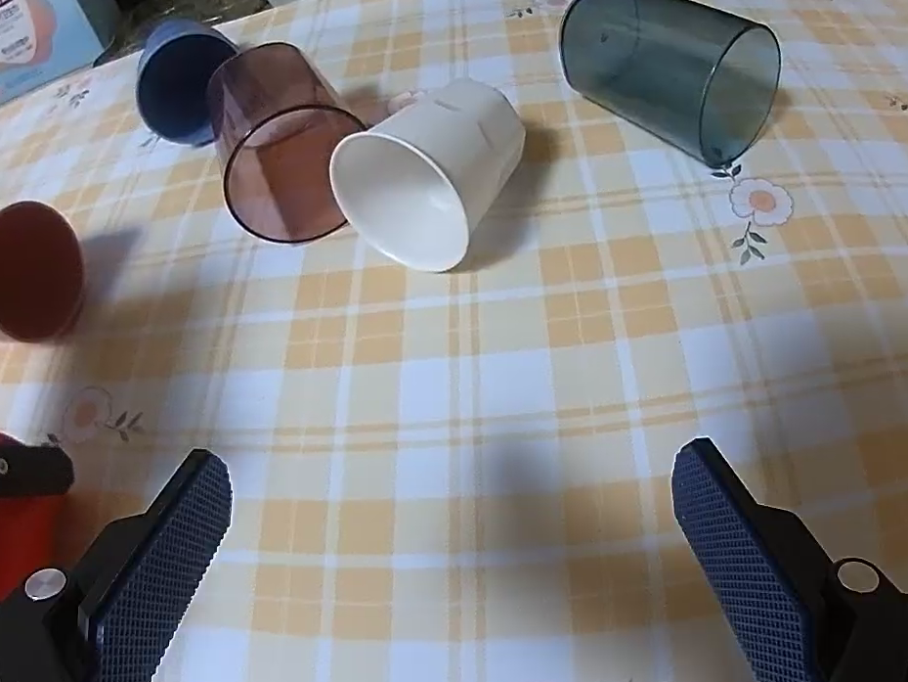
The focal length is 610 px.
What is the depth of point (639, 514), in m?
0.176
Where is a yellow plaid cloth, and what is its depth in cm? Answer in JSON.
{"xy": [453, 657], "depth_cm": 16.0}
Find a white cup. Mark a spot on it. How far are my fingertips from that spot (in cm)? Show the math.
Where the fingertips would meet: at (451, 465), depth ≈ 12.9 cm
White cup: at (463, 140), depth ≈ 22.2 cm
Ahead = object depth - fingertip depth = 22.2 - 12.9 = 9.3 cm
Right of the fingertips ≈ 0.5 cm
Down from the fingertips ≈ -9.6 cm
Straight-line distance = sqrt(ahead^2 + right^2 + down^2) = sqrt(9.3^2 + 0.5^2 + (-9.6)^2) = 13.4 cm
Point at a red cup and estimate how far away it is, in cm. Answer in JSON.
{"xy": [13, 277], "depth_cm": 25.0}
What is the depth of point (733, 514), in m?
0.085
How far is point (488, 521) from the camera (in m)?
0.185
